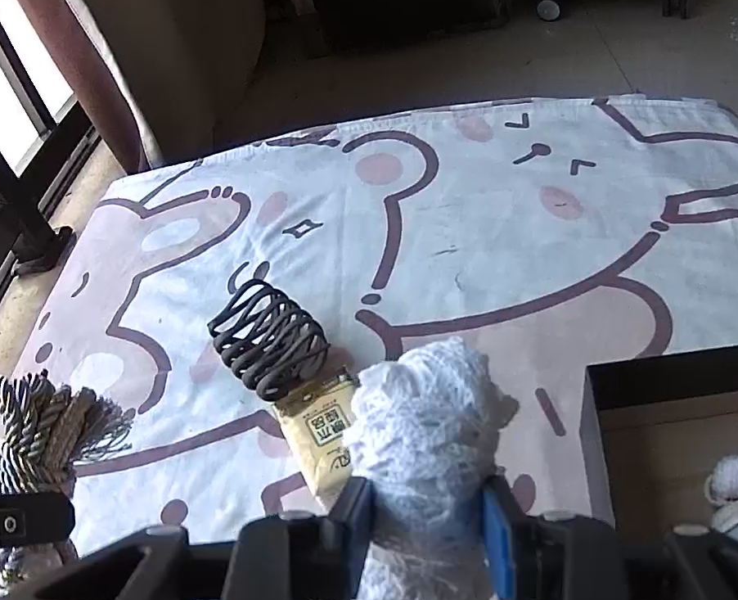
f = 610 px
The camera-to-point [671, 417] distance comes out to 32.1cm.
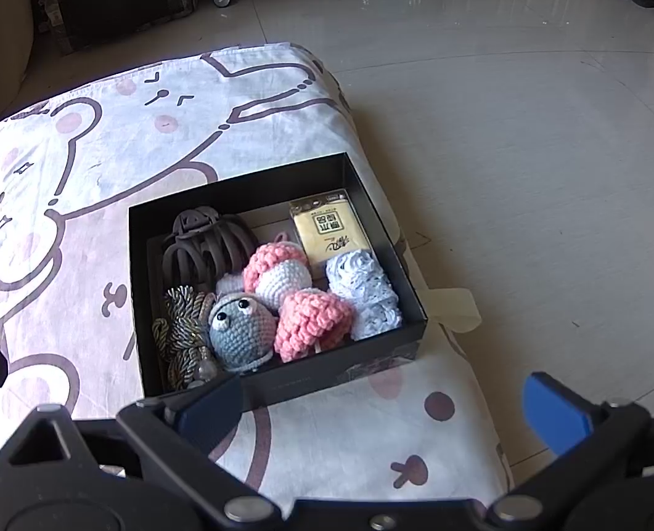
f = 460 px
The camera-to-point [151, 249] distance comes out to 39.0cm.
